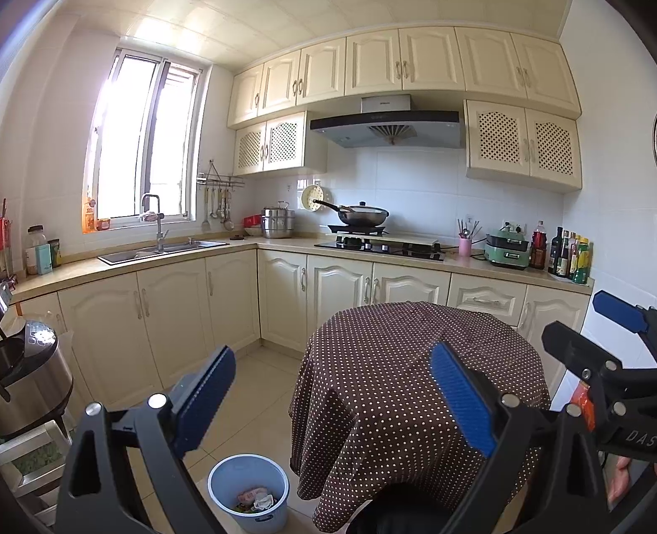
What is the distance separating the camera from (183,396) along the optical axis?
0.075 meters

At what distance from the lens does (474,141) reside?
116.6cm

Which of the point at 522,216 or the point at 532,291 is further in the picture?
the point at 522,216

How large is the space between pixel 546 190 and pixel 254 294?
215.6cm

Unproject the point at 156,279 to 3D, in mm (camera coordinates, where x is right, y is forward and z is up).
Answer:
(-837, 1046, -54)

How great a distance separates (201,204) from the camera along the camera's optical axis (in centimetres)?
184.1

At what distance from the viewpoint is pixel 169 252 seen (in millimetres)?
1318

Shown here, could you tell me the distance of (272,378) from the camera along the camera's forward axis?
58.03 inches

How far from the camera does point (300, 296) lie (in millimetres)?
1589

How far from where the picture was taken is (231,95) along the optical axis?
71.56 inches

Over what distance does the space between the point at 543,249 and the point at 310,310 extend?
1.507m

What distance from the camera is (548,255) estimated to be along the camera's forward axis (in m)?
1.162

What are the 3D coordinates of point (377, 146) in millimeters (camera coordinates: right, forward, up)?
(365, 1754, 901)

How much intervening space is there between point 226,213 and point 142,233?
2.659 feet

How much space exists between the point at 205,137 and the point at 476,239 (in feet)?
7.182

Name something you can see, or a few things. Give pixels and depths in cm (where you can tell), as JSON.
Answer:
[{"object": "brown polka-dot cloth", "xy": [414, 373], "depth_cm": 43.3}, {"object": "sink", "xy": [167, 249]}, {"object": "light blue bin", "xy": [248, 493]}, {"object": "L-shaped counter", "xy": [289, 247], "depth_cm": 156.5}, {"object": "wok", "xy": [364, 216], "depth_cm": 154.8}, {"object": "rice cooker", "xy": [29, 373]}]

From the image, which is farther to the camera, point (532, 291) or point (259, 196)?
point (259, 196)

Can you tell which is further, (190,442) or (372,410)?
(372,410)
